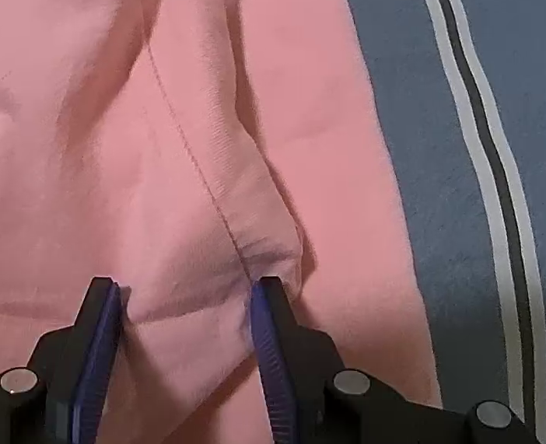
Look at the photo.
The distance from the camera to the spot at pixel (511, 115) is 150 mm.
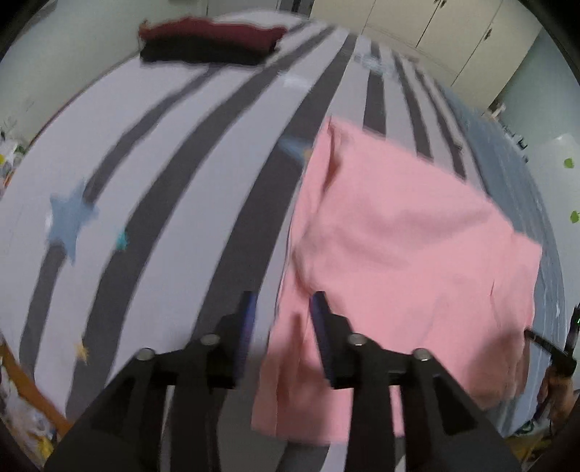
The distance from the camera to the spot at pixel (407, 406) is 53 mm.
